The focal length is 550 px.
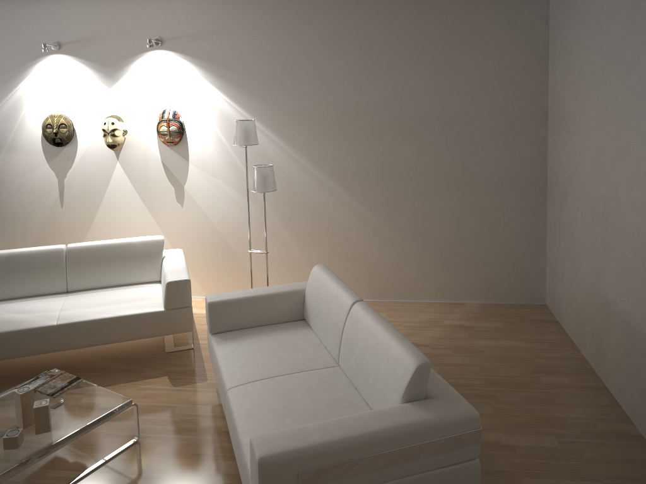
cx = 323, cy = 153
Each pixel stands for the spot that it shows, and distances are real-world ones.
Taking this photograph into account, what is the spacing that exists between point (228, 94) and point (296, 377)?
2.77 meters

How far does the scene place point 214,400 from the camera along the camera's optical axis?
11.1 ft

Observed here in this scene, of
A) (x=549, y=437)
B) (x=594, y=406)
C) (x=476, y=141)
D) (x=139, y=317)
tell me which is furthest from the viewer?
(x=476, y=141)

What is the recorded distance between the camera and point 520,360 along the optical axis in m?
3.77

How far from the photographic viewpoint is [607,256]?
11.0ft

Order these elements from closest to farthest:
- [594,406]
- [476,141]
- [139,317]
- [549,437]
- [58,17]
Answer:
[549,437], [594,406], [139,317], [476,141], [58,17]

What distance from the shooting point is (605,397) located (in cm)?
329

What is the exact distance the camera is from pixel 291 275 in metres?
5.01

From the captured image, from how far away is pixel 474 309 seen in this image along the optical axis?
4691 mm

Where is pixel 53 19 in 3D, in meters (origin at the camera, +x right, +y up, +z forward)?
(-2.46, 1.23, 5.04)

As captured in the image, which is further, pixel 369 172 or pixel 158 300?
pixel 369 172

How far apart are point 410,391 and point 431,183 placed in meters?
2.67

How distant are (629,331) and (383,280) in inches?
86.1

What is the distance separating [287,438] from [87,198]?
12.6 ft

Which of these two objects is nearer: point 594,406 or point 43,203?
point 594,406

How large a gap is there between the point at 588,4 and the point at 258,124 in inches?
108

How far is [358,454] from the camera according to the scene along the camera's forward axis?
6.65 ft

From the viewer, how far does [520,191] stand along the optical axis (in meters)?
4.68

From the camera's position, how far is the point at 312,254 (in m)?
4.97

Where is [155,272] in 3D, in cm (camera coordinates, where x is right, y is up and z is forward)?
(-134, -95, 441)

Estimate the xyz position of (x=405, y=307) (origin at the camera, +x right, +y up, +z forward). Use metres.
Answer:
(0.71, -1.33, 4.78)

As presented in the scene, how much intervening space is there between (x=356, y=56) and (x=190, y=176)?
184 cm
